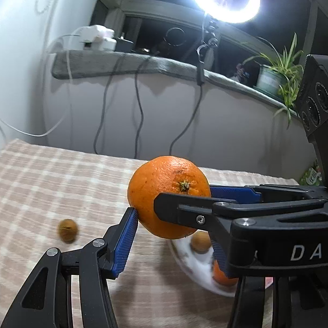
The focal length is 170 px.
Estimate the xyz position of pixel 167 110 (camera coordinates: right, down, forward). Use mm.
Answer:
(8, -151, 450)

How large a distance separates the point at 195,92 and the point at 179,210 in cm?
40.9

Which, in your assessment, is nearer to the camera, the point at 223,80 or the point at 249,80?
the point at 223,80

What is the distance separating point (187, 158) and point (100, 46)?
1.461 feet

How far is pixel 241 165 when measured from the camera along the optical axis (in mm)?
587

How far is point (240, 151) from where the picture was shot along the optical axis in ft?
1.799

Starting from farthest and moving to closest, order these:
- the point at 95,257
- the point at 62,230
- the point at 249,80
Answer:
the point at 249,80
the point at 62,230
the point at 95,257

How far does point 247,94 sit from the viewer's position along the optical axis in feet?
1.377

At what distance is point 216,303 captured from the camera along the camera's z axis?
128mm

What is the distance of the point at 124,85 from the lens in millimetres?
397

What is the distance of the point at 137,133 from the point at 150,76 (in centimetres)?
17.4

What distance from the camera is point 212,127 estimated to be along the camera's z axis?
1.598 feet

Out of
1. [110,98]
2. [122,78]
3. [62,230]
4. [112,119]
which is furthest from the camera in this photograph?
[112,119]

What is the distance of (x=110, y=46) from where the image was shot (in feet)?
1.099

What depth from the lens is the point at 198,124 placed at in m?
0.482

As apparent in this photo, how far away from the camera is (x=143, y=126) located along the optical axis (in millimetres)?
474

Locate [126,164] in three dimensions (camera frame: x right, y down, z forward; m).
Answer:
(-0.070, 0.002, 0.300)

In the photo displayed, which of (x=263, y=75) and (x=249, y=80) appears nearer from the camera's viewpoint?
(x=263, y=75)

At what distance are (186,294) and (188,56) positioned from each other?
0.568 metres

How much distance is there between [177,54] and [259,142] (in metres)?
0.913

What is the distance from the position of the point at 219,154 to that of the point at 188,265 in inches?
18.14

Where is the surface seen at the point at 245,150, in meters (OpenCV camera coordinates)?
(0.297, -0.051, 0.548)
